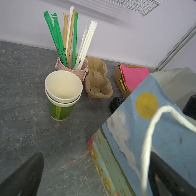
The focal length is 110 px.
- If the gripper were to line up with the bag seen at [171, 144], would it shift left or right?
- right
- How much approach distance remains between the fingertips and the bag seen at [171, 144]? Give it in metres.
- 0.019 metres
